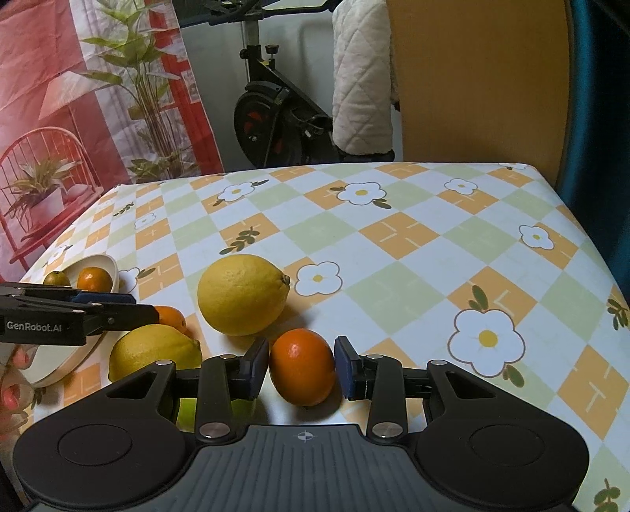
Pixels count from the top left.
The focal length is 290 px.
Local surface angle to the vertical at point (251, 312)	16 degrees
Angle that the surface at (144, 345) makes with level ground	14 degrees
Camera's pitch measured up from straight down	51 degrees
